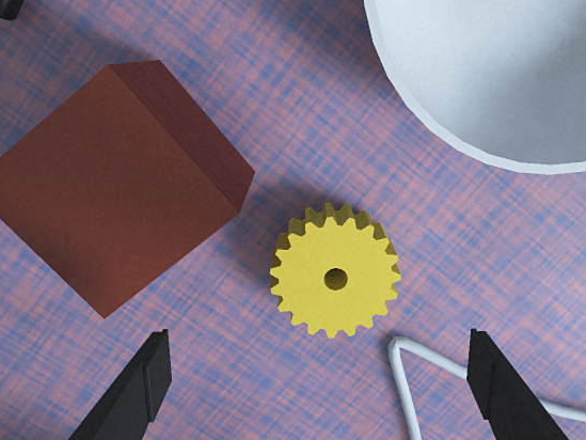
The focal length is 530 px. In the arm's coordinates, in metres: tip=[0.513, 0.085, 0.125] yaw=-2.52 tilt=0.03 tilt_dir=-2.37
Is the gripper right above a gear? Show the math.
Gear: pixel (337, 288)
Where the gripper would land: (315, 270)
Offset right in the picture ≈ 0.008 m
Offset up in the picture ≈ -0.008 m
Picture right, in the arm's axes = (cos(yaw), sin(yaw)) = (cos(-2.52), sin(-2.52)) = (-0.813, -0.582)
Picture up, in the arm's axes = (-sin(yaw), cos(yaw)) = (0.582, -0.813)
Move = offset right × picture right + offset up × picture up = 0.008 × (-0.813, -0.582) + (-0.008) × (0.582, -0.813) = (-0.011, 0.002) m
Goal = tip + move = (0.513, 0.085) + (-0.011, 0.002) = (0.502, 0.087) m
Distance to move = √((-0.011)² + 0.002²) = 0.011 m
Lined up (within 0.02 m)? 0.011 < 0.02, so yes
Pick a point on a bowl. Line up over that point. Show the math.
Bowl: pixel (529, 43)
Where the gripper would land: (315, 270)
Offset right in the picture ≈ 0.073 m
Offset up in the picture ≈ 0.077 m
Picture right, in the arm's axes = (cos(yaw), sin(yaw)) = (cos(-2.52), sin(-2.52)) = (-0.813, -0.582)
Picture up, in the arm's axes = (-sin(yaw), cos(yaw)) = (0.582, -0.813)
Move = offset right × picture right + offset up × picture up = 0.073 × (-0.813, -0.582) + 0.077 × (0.582, -0.813) = (-0.015, -0.105) m
Goal = tip + move = (0.513, 0.085) + (-0.015, -0.105) = (0.498, -0.020) m
Distance to move = √((-0.015)² + (-0.105)²) = 0.106 m
Lined up before moving (within 0.02 m)? 0.106 ≥ 0.02, so no
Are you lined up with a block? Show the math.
Block: pixel (120, 183)
Where the gripper would land: (315, 270)
Offset right in the picture ≈ -0.052 m
Offset up in the picture ≈ 0.039 m
Picture right, in the arm's axes = (cos(yaw), sin(yaw)) = (cos(-2.52), sin(-2.52)) = (-0.813, -0.582)
Picture up, in the arm's axes = (-sin(yaw), cos(yaw)) = (0.582, -0.813)
Move = offset right × picture right + offset up × picture up = -0.052 × (-0.813, -0.582) + 0.039 × (0.582, -0.813) = (0.065, -0.001) m
Goal = tip + move = (0.513, 0.085) + (0.065, -0.001) = (0.578, 0.084) m
Distance to move = √(0.065² + (-0.001)²) = 0.065 m
Lined up (within 0.02 m)? 0.065 ≥ 0.02, so no
